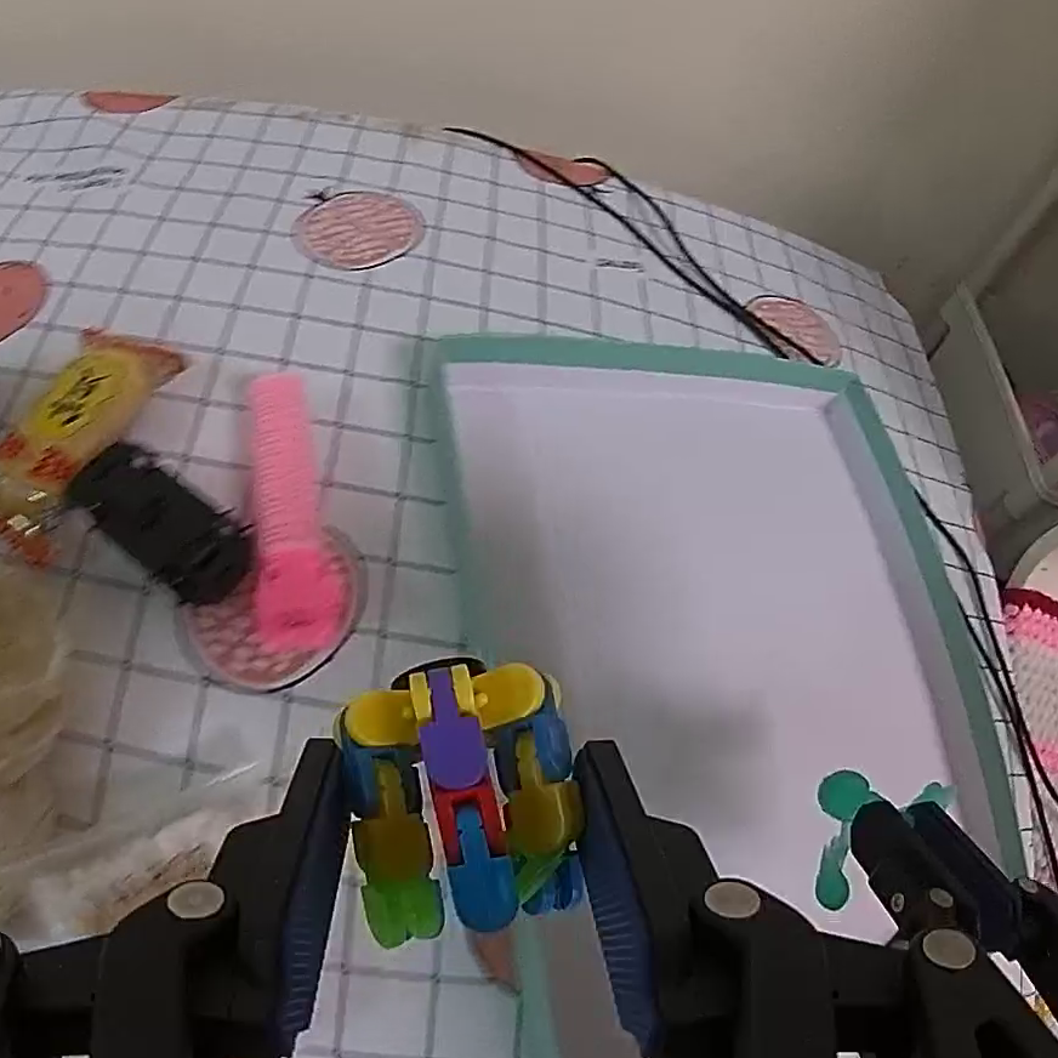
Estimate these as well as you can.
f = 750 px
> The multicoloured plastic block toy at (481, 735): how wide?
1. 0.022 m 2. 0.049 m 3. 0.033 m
3
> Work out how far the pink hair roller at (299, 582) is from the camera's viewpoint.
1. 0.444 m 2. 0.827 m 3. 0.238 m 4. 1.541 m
3
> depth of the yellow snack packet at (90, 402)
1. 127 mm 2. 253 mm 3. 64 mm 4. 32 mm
2
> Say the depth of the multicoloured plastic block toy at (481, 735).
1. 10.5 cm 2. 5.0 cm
1
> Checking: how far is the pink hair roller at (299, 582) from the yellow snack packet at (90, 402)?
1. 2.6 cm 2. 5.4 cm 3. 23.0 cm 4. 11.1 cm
4
